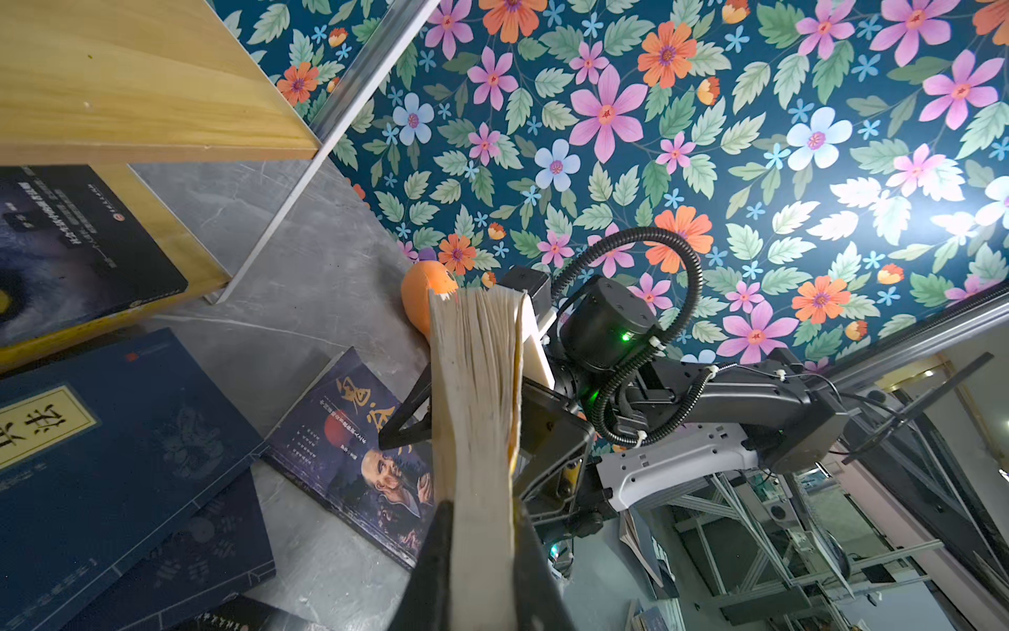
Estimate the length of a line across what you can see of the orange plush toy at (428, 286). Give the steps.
True size: about 10.5 cm
Opposite edges: (410, 320), (441, 264)
Apparent size = sqrt((441 - 410)^2 + (320 - 264)^2) = 64 px
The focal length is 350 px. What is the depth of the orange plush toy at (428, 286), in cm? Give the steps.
Distance = focal length * true size / apparent size = 350 * 10.5 / 64 = 57.4 cm
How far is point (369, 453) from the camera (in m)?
0.40
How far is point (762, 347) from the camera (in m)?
0.72
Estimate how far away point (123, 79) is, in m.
0.17
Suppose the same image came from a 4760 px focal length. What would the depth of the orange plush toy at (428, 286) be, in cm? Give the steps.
Distance = focal length * true size / apparent size = 4760 * 10.5 / 64 = 780.9 cm
